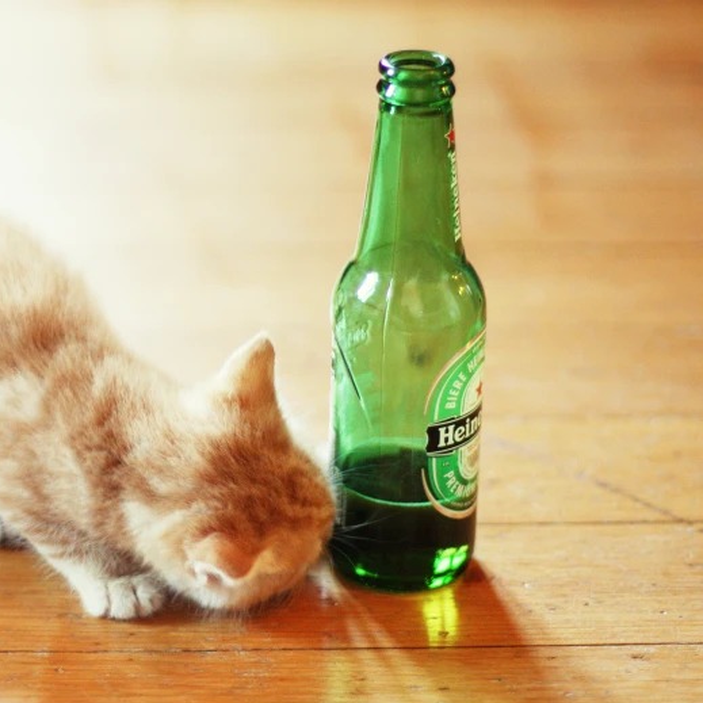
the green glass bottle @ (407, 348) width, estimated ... 6.2 cm
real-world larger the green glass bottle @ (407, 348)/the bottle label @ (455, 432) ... the green glass bottle
